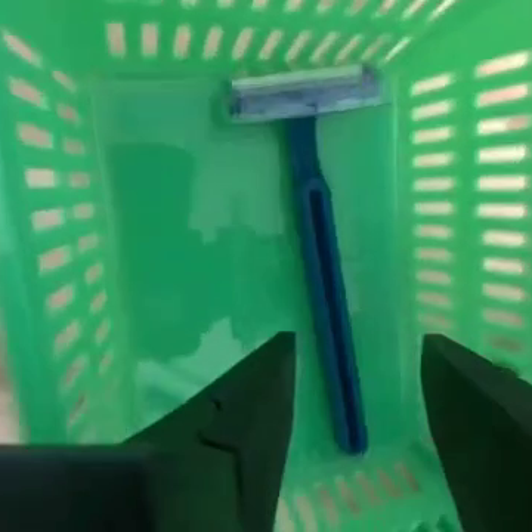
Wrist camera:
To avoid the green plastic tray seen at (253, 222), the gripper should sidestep right.
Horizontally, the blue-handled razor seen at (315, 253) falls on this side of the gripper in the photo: left
